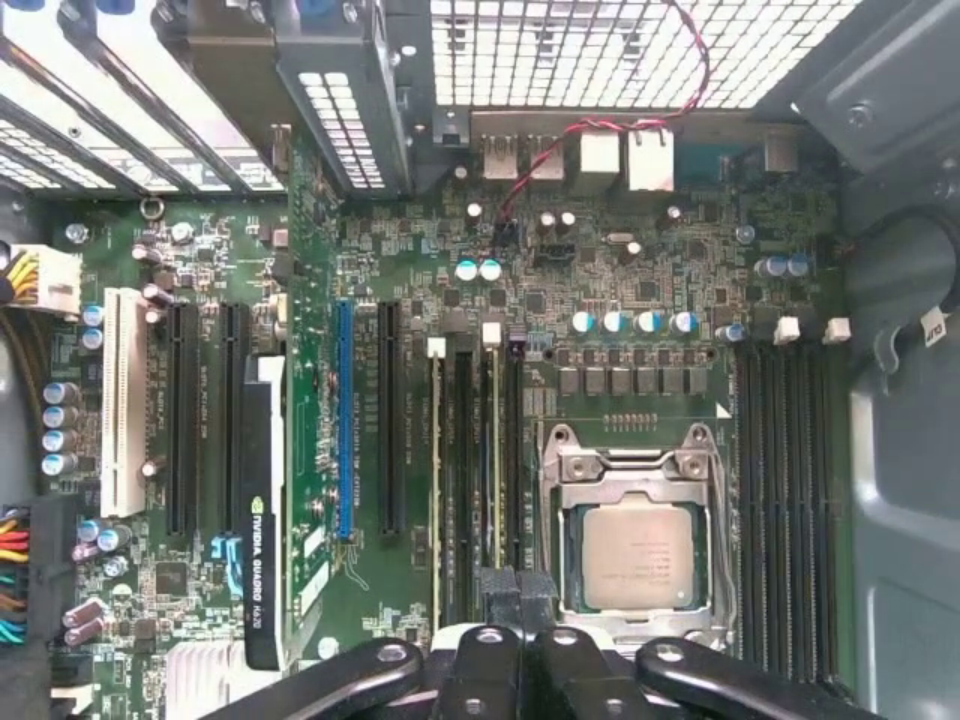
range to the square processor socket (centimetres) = 23
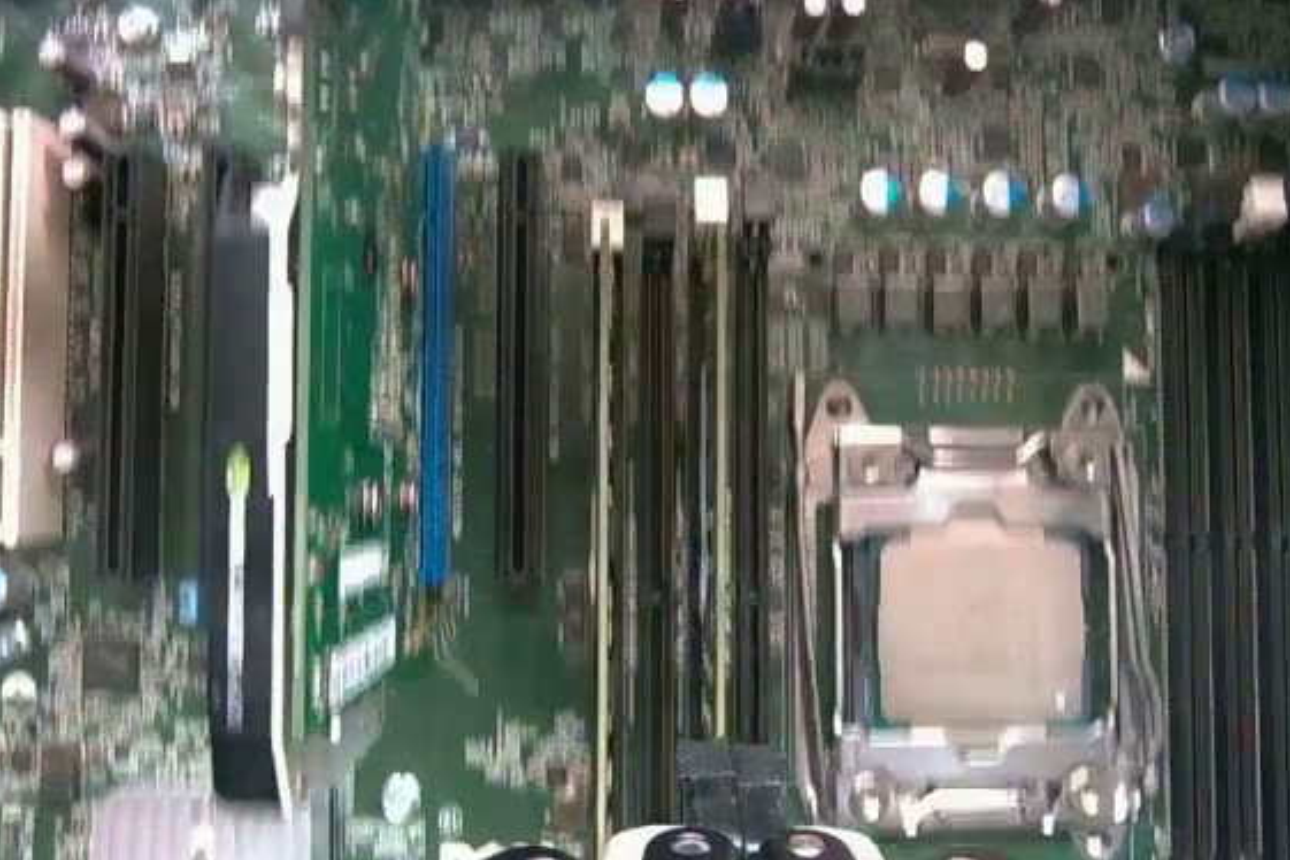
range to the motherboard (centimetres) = 20
